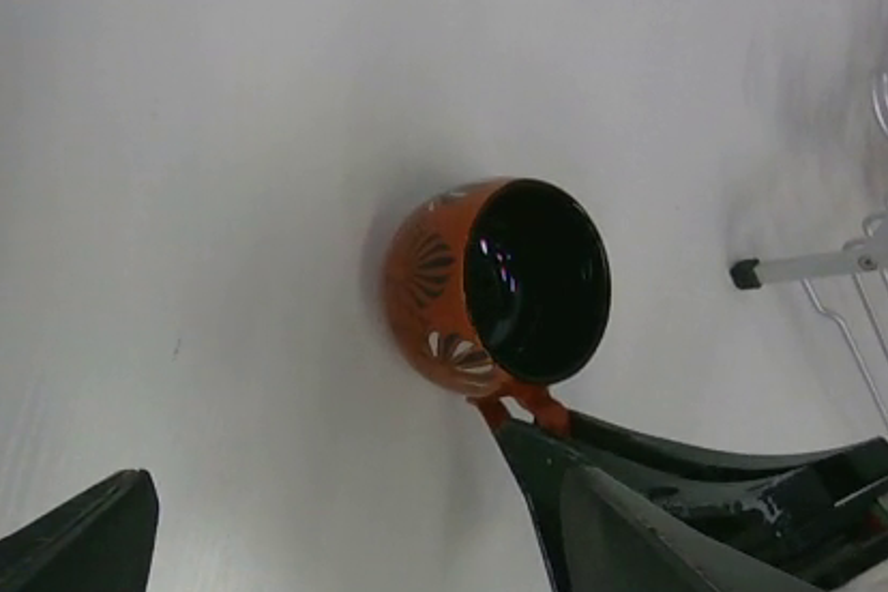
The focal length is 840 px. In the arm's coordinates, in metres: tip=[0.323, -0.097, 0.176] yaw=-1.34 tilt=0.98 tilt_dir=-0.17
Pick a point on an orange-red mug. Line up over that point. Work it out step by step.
Orange-red mug: pixel (498, 269)
Where the gripper would land: (128, 438)
Offset right in the image ≈ 0.142 m
Offset up in the image ≈ 0.065 m
Image right, in the arm's axes = (cos(yaw), sin(yaw)) = (cos(-1.34), sin(-1.34)) = (0.229, -0.973)
Image up, in the arm's axes = (-sin(yaw), cos(yaw)) = (0.973, 0.229)
Move = offset right · image right + offset up · image up = 0.142 · (0.229, -0.973) + 0.065 · (0.973, 0.229) = (0.096, -0.123) m
Goal = tip + move = (0.323, -0.097) + (0.096, -0.123) = (0.419, -0.220) m
Distance to move = √(0.096² + (-0.123)²) = 0.156 m
Already lined up (within 0.02 m)? 0.156 ≥ 0.02, so no
